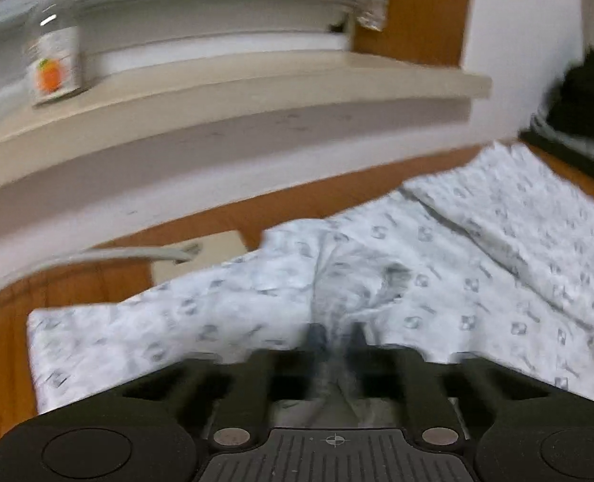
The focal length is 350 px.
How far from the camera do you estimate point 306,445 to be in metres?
0.058

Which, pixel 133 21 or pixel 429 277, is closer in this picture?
pixel 429 277

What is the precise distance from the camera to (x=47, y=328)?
0.538ft

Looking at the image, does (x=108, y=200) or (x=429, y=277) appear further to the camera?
(x=108, y=200)

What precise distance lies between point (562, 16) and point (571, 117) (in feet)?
0.713

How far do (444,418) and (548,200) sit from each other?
297 millimetres

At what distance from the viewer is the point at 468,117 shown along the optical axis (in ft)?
1.399

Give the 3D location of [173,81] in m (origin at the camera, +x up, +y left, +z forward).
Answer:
(0.103, 0.083, 0.206)

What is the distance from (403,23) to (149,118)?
0.280 m

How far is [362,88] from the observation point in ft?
0.863

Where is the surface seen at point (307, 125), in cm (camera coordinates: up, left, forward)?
(10.2, -0.8, 30.3)

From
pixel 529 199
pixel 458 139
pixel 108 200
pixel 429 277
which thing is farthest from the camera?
pixel 458 139

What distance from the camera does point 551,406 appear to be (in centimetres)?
5.7

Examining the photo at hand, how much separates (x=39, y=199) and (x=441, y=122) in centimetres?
43.0

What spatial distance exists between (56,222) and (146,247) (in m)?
0.077

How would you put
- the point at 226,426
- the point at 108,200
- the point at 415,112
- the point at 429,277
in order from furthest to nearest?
the point at 415,112
the point at 108,200
the point at 429,277
the point at 226,426

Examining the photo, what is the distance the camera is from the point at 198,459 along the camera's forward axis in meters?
0.054

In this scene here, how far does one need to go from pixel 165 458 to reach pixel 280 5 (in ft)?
1.251

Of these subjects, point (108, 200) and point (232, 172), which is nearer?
point (108, 200)

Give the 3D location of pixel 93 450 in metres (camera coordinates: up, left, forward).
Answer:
(-0.040, 0.041, 0.051)

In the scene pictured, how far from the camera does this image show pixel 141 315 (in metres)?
0.183

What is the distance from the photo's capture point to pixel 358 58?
32.2cm

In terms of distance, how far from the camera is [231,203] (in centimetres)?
29.9
